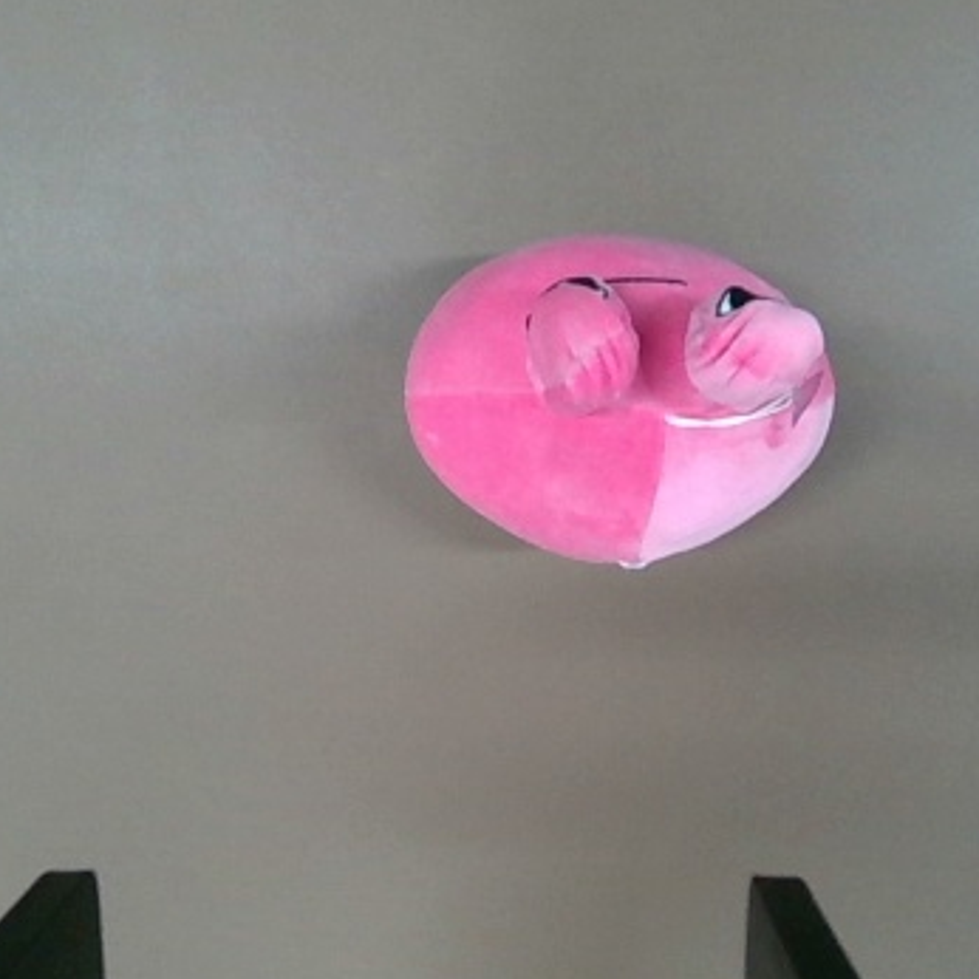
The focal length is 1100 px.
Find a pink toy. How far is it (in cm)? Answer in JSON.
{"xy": [618, 394], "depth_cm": 39.2}
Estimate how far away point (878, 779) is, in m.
0.62
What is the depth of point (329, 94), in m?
0.54
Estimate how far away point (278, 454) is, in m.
0.57
